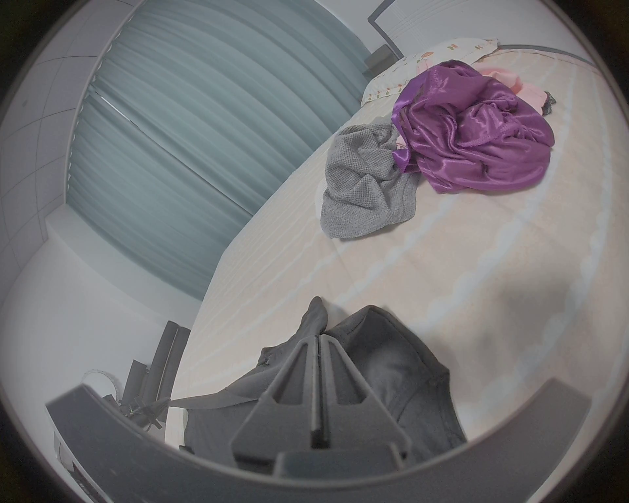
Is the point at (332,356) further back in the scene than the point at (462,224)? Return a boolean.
false
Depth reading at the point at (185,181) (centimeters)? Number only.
123.2
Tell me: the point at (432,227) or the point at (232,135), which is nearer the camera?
point at (432,227)
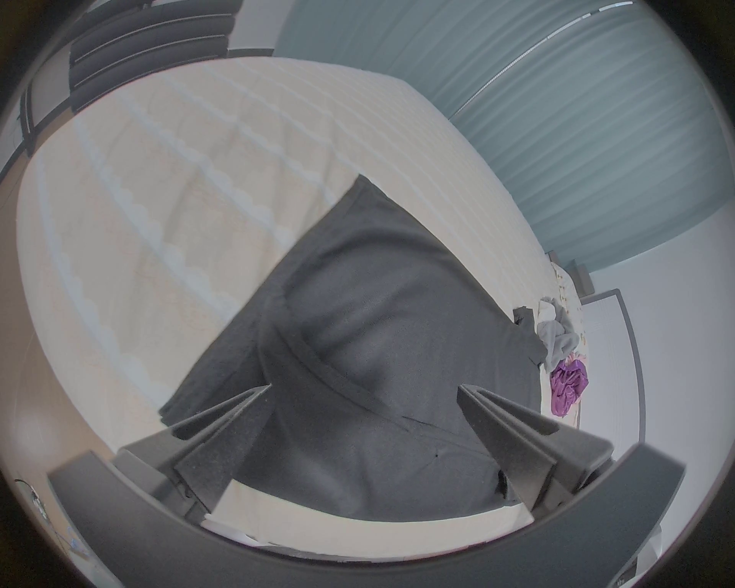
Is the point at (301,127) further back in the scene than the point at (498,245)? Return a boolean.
false
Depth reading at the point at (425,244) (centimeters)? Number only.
25.2
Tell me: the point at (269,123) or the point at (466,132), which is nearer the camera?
point at (269,123)
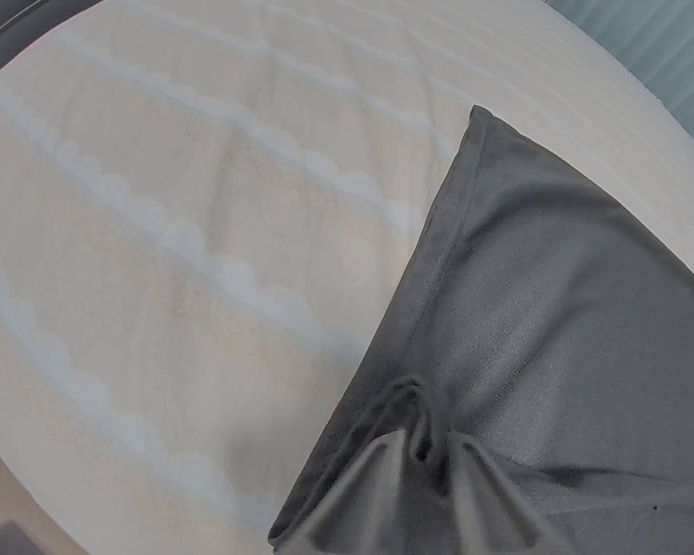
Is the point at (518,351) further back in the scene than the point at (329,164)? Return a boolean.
false
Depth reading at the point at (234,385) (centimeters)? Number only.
11.7
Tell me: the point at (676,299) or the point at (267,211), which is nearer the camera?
point at (267,211)
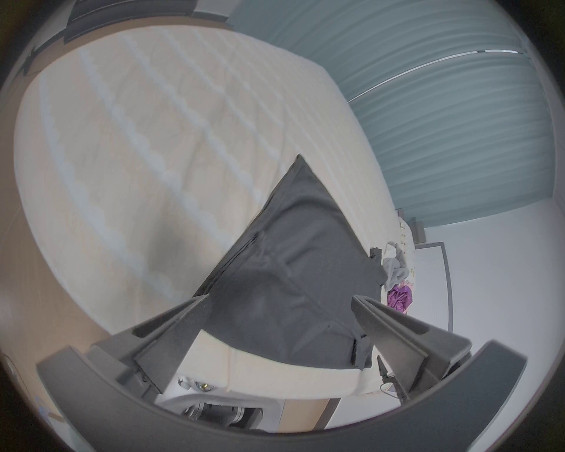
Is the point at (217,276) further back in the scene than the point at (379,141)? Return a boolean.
false
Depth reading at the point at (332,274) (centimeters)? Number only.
29.2
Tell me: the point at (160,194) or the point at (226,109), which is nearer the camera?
point at (160,194)
